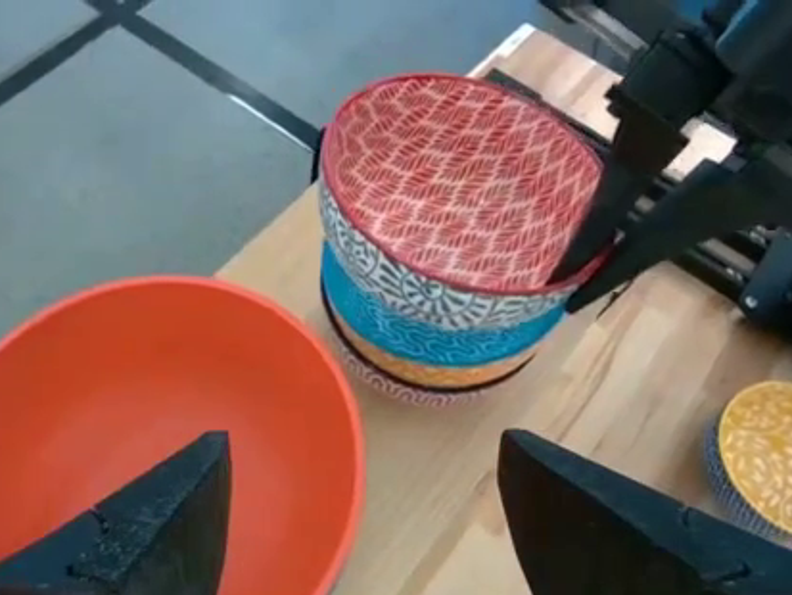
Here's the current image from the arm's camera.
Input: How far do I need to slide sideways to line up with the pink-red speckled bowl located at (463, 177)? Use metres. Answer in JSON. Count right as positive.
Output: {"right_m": 0.06}
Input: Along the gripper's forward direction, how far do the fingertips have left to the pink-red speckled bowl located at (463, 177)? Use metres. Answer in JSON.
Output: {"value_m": 0.22}
